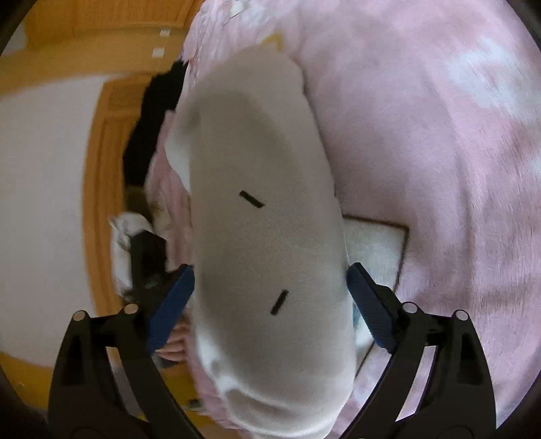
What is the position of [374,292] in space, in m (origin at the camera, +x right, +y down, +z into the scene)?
(0.046, 0.035, 0.078)

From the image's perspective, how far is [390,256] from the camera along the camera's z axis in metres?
0.09

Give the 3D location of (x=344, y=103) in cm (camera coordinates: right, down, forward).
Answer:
(4.3, -6.3, 10.3)

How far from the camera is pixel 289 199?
0.11 m

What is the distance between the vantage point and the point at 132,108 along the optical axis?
3.127 ft

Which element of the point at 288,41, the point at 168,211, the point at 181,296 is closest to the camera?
the point at 181,296

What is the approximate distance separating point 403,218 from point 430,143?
3.7 centimetres

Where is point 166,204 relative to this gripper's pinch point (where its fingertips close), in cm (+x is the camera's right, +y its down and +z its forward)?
(-37.3, -6.5, 56.0)

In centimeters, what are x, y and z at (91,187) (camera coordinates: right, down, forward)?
(-95.0, -13.1, 80.3)

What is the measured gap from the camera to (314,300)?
98 mm

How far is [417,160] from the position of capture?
7.3cm

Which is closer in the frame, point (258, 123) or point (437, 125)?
point (437, 125)

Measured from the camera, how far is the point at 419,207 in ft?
0.24

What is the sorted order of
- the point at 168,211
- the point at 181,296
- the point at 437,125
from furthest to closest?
the point at 168,211
the point at 181,296
the point at 437,125

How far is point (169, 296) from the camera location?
0.08m

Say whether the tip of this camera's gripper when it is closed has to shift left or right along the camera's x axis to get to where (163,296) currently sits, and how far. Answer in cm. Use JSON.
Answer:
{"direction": "left", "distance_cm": 4.8}

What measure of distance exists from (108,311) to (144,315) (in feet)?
3.85

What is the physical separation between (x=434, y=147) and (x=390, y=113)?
28 mm

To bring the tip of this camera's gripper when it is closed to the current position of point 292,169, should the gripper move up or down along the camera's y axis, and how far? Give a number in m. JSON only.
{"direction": "up", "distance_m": 0.060}

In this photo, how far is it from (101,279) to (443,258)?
1.22 metres

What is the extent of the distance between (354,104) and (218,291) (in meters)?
0.13

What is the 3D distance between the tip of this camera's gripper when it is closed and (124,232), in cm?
80.7

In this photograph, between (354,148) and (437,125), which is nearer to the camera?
(437,125)

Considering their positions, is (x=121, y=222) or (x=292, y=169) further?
(x=121, y=222)

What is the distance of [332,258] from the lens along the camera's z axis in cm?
10.4

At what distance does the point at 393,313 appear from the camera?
6.5 cm
